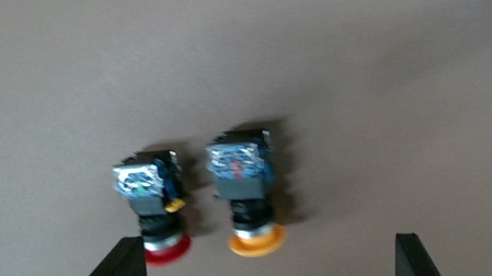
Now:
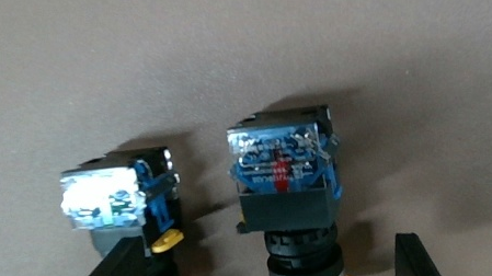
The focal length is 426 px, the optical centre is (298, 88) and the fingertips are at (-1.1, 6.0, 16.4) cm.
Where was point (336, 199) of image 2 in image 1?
[269, 182]
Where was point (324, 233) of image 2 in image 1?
[262, 201]
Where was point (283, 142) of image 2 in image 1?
[237, 153]
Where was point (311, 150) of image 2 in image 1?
[253, 157]
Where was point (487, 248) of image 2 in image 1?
[356, 205]
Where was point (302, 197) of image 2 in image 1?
[249, 182]
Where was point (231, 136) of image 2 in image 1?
[209, 148]
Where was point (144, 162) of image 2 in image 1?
[159, 160]
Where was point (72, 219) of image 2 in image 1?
[119, 193]
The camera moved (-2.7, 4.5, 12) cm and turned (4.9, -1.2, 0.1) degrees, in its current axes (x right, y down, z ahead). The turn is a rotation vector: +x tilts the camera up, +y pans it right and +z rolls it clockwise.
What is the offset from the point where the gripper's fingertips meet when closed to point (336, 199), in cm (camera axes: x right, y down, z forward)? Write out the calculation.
In image 1: (269, 182)
Lens distortion: small
Corrected for the turn = (269, 182) rotated by (-4.9, 1.2, -0.1) degrees = (278, 221)
Parallax in x = 278 - 336 = -58 px
Pixels from centre = 278 - 298 = -20 px
Depth = (focal length × move right - pixels from centre × move ahead) / parallax = (426 × (-2.7) - (-20) × 12) / (-58) = (-1150.2 - (-240)) / (-58) = -910.2 / (-58) = 15.7 cm
Right of the camera = (x - centre x) × depth / focal length = (336 - 298) × 15.7 / 426 = 1.4 cm
Down from the camera = (y - centre y) × depth / focal length = (199 - 88) × 15.7 / 426 = 4.1 cm
From the fingertips = (right, down, depth) - fingertips = (1.4, 4.1, 15.7) - (-1.1, 6.0, 16.4) = (2.5, -1.9, -0.7) cm
Between the fingers? no
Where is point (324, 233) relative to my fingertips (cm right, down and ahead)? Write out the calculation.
In image 1: (262, 201)
Lens distortion: small
Corrected for the turn = (262, 201) rotated by (-4.9, 1.2, -0.1) degrees = (270, 241)
Parallax in x = 270 - 324 = -54 px
Pixels from centre = 270 - 298 = -28 px
Depth = (focal length × move right - pixels from centre × move ahead) / parallax = (426 × (-2.7) - (-28) × 12) / (-54) = (-1150.2 - (-336)) / (-54) = -814.2 / (-54) = 15.1 cm
Right of the camera = (x - centre x) × depth / focal length = (324 - 298) × 15.1 / 426 = 0.9 cm
Down from the camera = (y - centre y) × depth / focal length = (233 - 88) × 15.1 / 426 = 5.1 cm
From the fingertips = (right, down, depth) - fingertips = (0.9, 5.1, 15.1) - (-1.1, 6.0, 16.4) = (2.0, -0.9, -1.3) cm
Between the fingers? maybe
